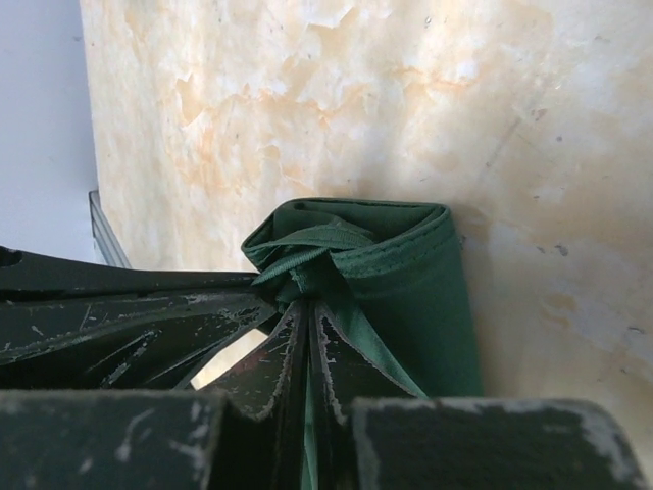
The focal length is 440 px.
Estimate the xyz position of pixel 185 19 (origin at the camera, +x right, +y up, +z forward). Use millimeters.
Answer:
(-82, 131, 255)

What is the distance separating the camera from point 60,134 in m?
0.583

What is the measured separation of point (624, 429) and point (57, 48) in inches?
25.50

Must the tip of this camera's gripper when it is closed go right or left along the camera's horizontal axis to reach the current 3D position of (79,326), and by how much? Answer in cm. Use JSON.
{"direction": "left", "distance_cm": 6.3}

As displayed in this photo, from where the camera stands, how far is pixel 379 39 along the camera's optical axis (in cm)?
13.7

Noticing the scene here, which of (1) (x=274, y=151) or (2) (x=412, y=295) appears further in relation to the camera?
(1) (x=274, y=151)

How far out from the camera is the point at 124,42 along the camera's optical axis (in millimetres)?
364

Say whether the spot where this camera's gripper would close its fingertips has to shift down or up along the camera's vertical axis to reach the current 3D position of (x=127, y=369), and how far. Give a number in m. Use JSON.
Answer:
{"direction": "down", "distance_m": 0.018}

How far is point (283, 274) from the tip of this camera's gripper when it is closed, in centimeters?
1.5

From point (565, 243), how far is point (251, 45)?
16.0cm

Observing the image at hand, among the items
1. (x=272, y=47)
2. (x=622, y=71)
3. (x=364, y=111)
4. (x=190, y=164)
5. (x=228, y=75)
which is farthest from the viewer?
(x=190, y=164)

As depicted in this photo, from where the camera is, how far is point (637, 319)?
93 mm

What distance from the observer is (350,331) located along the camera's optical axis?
146mm

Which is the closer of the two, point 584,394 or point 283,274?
point 584,394

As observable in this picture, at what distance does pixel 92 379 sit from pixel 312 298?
74mm

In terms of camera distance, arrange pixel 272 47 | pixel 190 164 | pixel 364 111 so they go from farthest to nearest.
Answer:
pixel 190 164 → pixel 272 47 → pixel 364 111

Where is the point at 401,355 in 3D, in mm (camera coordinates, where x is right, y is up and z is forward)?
(22, -33, 131)

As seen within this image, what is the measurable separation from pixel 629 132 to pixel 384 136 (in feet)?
0.230

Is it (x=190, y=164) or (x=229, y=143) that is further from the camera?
(x=190, y=164)

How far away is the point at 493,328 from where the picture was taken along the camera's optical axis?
12.3 centimetres

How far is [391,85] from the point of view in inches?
5.37

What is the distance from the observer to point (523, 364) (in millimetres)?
117

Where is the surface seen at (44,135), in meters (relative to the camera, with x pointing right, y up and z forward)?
(-0.372, 0.145, 0.572)

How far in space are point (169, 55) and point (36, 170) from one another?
16.63 inches

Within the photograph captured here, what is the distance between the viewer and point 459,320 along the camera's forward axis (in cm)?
12.7

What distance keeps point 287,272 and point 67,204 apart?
0.615 m

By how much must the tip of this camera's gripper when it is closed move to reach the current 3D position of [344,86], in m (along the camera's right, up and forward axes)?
(0.012, 0.077, 0.005)
